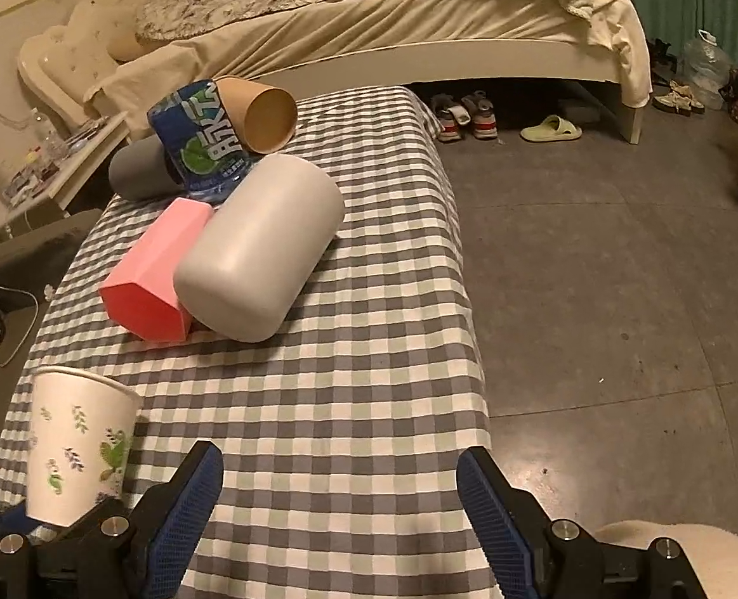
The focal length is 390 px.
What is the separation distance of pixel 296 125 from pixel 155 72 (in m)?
1.083

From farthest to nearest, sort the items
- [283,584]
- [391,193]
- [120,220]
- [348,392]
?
[120,220] > [391,193] > [348,392] > [283,584]

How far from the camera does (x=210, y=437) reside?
7.57 inches

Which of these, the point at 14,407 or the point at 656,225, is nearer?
the point at 14,407

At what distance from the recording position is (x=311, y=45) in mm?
1006

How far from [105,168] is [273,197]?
1.314 meters

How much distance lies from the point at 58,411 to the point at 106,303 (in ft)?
0.301

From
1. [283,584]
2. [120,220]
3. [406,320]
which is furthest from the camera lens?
[120,220]

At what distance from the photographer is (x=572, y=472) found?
571 millimetres

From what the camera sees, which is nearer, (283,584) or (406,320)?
(283,584)

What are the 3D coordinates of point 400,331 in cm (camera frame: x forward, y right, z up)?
(21.3, 1.7, -1.7)

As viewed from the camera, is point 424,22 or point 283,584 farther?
point 424,22

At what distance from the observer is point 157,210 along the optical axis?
36.3 centimetres

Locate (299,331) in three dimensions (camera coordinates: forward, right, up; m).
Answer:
(0.227, -0.041, -0.018)

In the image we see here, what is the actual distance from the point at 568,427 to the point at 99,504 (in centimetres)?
71.0

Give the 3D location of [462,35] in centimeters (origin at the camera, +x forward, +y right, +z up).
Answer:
(97.0, 29.6, 81.2)

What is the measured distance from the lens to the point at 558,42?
0.919m

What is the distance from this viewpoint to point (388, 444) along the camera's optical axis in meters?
0.174

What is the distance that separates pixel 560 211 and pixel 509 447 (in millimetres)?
677

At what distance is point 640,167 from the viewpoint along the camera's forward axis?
1.072m

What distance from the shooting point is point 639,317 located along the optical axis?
731mm

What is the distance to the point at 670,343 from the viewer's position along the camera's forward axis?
67.4 cm

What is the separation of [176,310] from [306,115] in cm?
31.1
